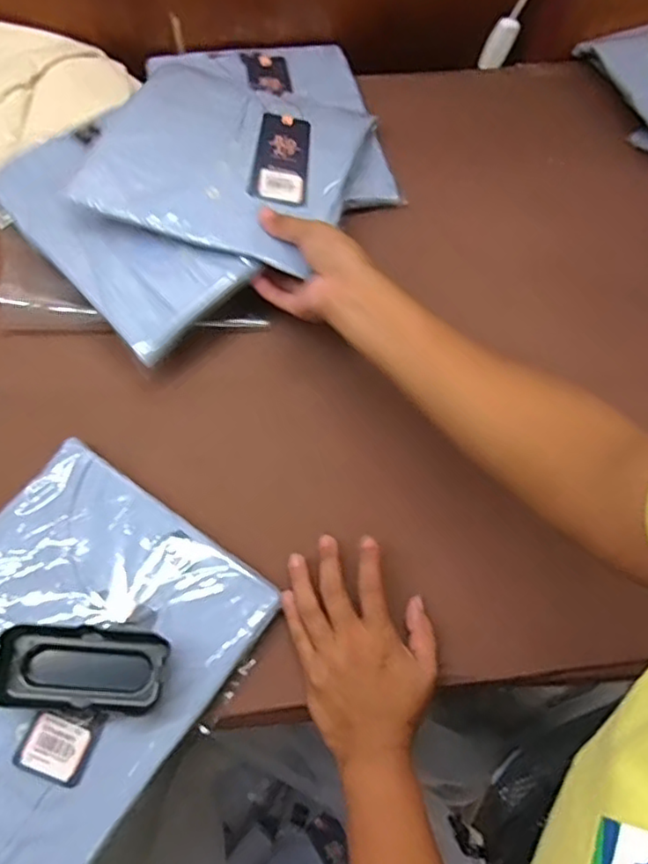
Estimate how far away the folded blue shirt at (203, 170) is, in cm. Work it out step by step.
Opposite edges: (102, 128), (343, 203)
Real size ~ 22.5 cm
Size in the image = sqrt((343 - 102)**2 + (203 - 128)**2) = 252 px
Focal length ~ 620 px
Distance = focal length * real size / size in the image = 620 * 22.5 / 252 = 55.4 cm
